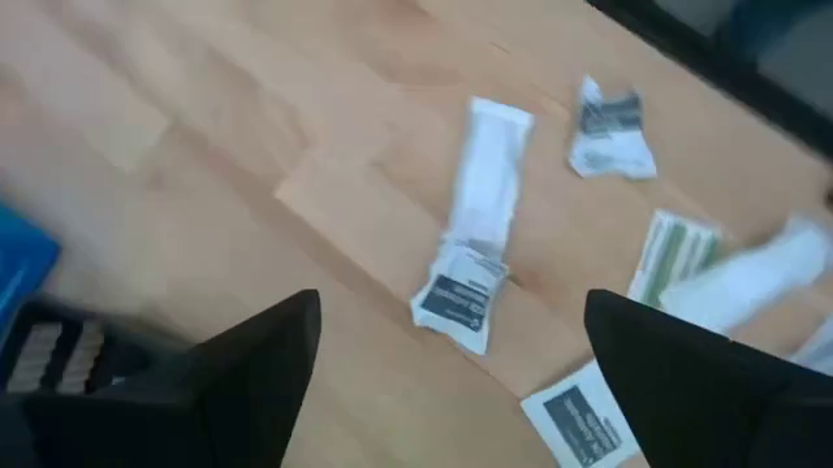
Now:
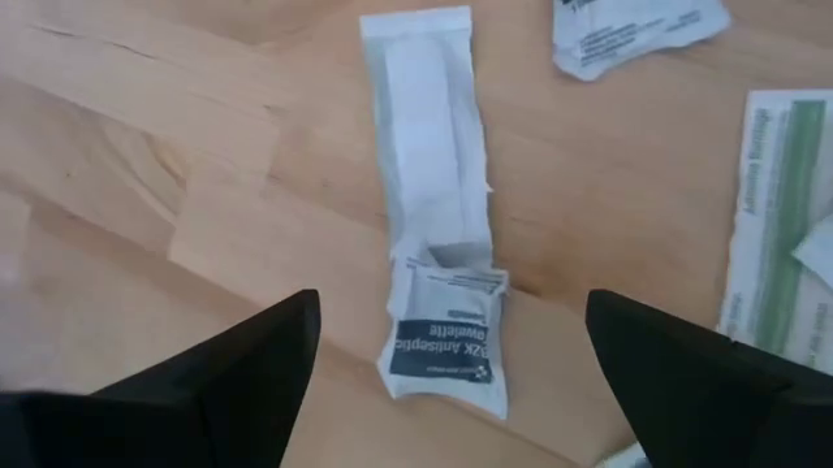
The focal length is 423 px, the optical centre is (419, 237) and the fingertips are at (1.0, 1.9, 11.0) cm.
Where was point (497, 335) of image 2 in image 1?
[492, 303]
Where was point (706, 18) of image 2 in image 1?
[646, 167]
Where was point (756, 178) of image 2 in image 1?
[649, 254]
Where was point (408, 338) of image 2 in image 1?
[442, 288]
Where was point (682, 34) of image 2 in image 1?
[633, 171]
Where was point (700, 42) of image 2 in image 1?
[641, 180]
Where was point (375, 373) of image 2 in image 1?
[407, 307]
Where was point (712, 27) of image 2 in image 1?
[648, 174]
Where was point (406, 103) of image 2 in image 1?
[481, 153]
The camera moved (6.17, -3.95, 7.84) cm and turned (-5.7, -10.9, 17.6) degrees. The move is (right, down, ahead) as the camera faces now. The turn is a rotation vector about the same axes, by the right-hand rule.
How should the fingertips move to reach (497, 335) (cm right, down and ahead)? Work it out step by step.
Same point in image 1: (492, 303)
Lens distortion: small
Corrected for the turn = (492, 303) rotated by (5.7, 10.9, -17.6) degrees = (588, 224)
Parallax in y = 224 − 335 = -111 px
Pixels from centre = 224 − 237 = -13 px
Depth = (focal length × move down − pixels from centre × move ahead) ÷ parallax = (423 × (-3.95) − (-13) × 7.84) ÷ (-111) = (-1670.85 − (-101.92)) ÷ (-111) = -1568.93 ÷ (-111) = 14.1 cm
Right of the camera = (x − centre x) × depth ÷ focal length = (497 − 419) × 14.1 ÷ 423 = 2.6 cm
Down from the camera = (y − centre y) × depth ÷ focal length = (335 − 237) × 14.1 ÷ 423 = 3.3 cm
Offset = (right, down, depth) − fingertips = (2.6, 3.3, 14.1) − (1.0, 1.9, 11.0) = (1.6, 1.4, 3.1) cm
Would closing now pinch that exact spot? no
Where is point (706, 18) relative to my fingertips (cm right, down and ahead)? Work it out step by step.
Same point in image 1: (646, 167)
Lens distortion: small
Corrected for the turn = (646, 167) rotated by (5.7, 10.9, -17.6) degrees = (725, 21)
Parallax in x = 725 − 706 = 19 px
Pixels from centre = 725 − 419 = 306 px
Depth = (focal length × move right − pixels from centre × move ahead) ÷ parallax = (423 × 6.17 − 306 × 7.84) ÷ 19 = (2609.91 − 2399.04) ÷ 19 = 210.87 ÷ 19 = 11.1 cm
Right of the camera = (x − centre x) × depth ÷ focal length = (706 − 419) × 11.1 ÷ 423 = 7.5 cm
Down from the camera = (y − centre y) × depth ÷ focal length = (18 − 237) × 11.1 ÷ 423 = -5.7 cm
Offset = (right, down, depth) − fingertips = (7.5, -5.7, 11.1) − (1.0, 1.9, 11.0) = (6.5, -7.6, 0.1) cm
Would closing now pinch that exact spot? no
